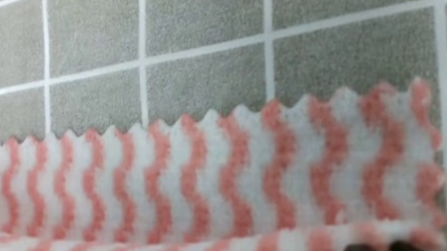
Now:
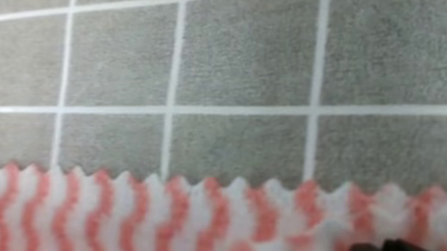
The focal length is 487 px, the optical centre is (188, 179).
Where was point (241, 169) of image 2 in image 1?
[211, 103]
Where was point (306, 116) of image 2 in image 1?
[263, 43]
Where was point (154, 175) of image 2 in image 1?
[136, 124]
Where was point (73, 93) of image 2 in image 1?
[56, 65]
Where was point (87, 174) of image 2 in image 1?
[78, 135]
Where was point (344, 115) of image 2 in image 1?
[295, 34]
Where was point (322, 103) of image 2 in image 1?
[274, 28]
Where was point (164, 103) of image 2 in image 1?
[137, 57]
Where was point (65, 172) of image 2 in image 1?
[59, 137]
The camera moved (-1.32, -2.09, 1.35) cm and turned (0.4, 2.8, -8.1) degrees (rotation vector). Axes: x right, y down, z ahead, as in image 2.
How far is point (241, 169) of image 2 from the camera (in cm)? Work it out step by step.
In image 1: (211, 103)
Lens distortion: small
With the camera's turn undone = (211, 103) rotated by (-0.4, -2.8, 8.1) degrees = (197, 109)
Disparity in y = 109 - 169 = -60 px
Pixels from centre = 109 - 179 = -70 px
Depth = (focal length · move down - pixels from centre · move ahead) / disparity = (487 · (-2.09) - (-70) · 1.35) / (-60) = (-1017.83 - (-94.5)) / (-60) = -923.33 / (-60) = 15.4 cm
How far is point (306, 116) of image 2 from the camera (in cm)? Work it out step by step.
In image 1: (263, 43)
Lens distortion: small
With the camera's turn undone = (263, 43) rotated by (-0.4, -2.8, 8.1) degrees = (257, 58)
Disparity in y = 58 - 116 = -58 px
Pixels from centre = 58 - 179 = -121 px
Depth = (focal length · move down - pixels from centre · move ahead) / disparity = (487 · (-2.09) - (-121) · 1.35) / (-58) = (-1017.83 - (-163.35)) / (-58) = -854.48 / (-58) = 14.7 cm
